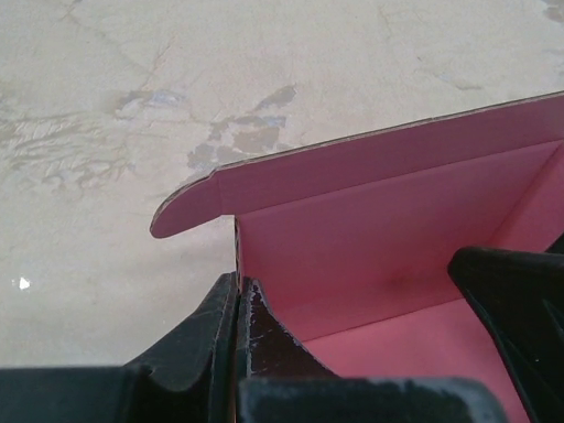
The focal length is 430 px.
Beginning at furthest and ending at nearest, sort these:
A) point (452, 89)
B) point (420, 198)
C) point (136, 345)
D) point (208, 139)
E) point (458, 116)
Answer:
point (452, 89)
point (208, 139)
point (136, 345)
point (420, 198)
point (458, 116)

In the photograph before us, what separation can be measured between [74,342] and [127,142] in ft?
0.402

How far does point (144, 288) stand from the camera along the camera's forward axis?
0.217 m

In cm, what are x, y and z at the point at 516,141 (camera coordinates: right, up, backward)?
(7.6, 2.3, -14.2)

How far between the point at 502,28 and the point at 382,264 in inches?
10.42

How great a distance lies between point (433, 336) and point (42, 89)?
283 millimetres

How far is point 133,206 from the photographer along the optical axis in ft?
0.789

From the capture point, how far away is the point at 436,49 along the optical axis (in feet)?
1.056

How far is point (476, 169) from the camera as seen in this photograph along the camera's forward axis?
14.6 centimetres

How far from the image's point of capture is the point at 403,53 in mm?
317

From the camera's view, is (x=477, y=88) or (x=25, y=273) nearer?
(x=25, y=273)

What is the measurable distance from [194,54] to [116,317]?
0.192 meters

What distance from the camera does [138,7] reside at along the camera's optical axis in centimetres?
32.9

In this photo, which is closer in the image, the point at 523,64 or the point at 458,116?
the point at 458,116

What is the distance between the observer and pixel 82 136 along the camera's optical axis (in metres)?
0.264

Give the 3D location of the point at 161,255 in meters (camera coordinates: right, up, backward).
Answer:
(-0.065, -0.023, -0.227)

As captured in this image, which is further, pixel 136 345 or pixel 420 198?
pixel 136 345

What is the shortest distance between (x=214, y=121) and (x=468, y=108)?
17.0 centimetres

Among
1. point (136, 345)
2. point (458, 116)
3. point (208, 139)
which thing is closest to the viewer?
point (458, 116)

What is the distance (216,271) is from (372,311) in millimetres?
81

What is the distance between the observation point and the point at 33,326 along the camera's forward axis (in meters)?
0.204

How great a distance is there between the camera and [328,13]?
33.6cm

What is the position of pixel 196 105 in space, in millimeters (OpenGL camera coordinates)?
(-56, 70, -282)
